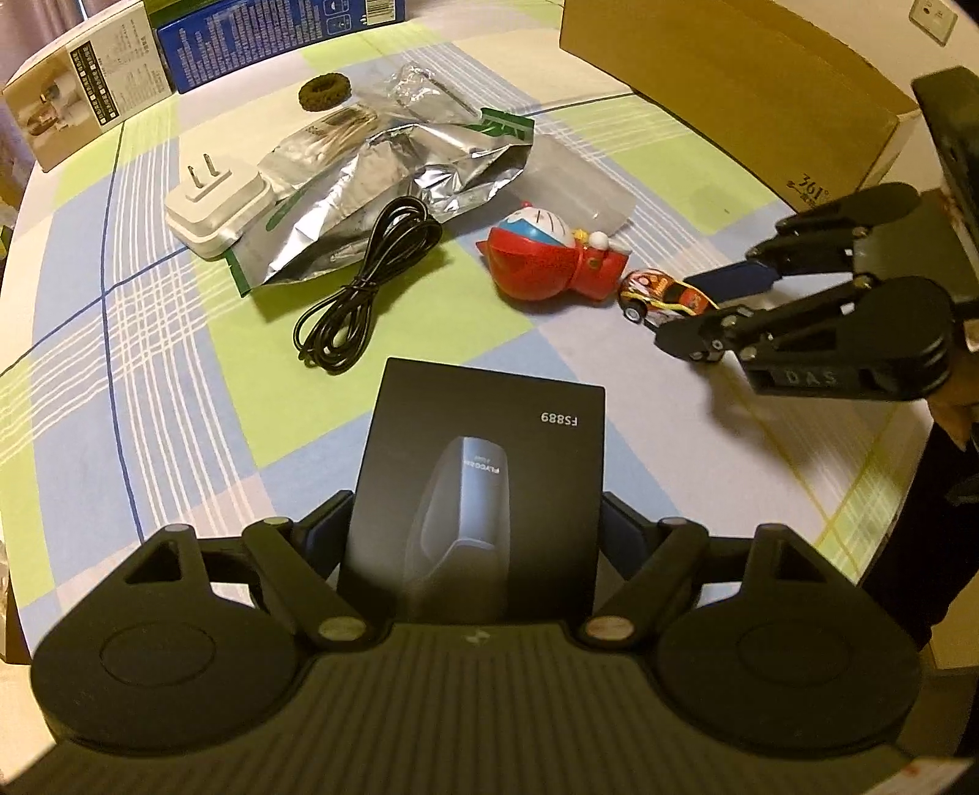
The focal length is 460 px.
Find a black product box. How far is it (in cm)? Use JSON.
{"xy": [474, 523], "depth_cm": 13.0}
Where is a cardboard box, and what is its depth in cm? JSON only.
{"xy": [756, 78], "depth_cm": 24.1}
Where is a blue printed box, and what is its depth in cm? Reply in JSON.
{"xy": [226, 36], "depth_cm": 31.7}
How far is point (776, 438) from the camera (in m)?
0.198
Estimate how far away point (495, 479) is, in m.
0.138
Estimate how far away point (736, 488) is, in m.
0.187
